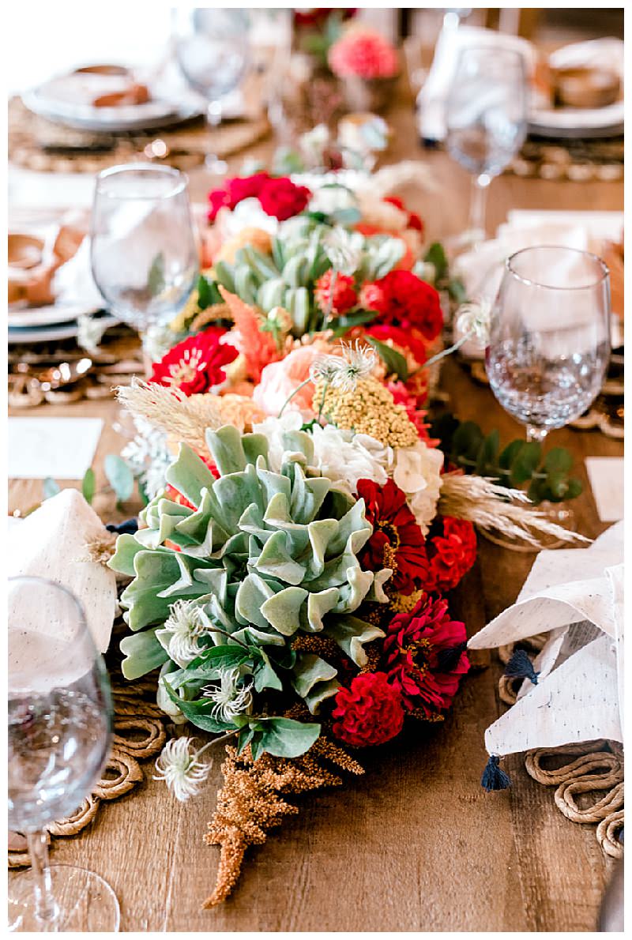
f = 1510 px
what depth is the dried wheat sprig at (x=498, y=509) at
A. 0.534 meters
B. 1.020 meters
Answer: B
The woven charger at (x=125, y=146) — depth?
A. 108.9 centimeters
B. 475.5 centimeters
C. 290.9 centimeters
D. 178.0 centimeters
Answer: D
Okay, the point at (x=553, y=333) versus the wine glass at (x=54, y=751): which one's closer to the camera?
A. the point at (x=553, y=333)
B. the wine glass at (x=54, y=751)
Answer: B
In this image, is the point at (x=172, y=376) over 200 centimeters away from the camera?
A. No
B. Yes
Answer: A
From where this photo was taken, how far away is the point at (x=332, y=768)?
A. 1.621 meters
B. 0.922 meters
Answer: B
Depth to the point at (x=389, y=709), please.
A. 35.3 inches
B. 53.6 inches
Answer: A
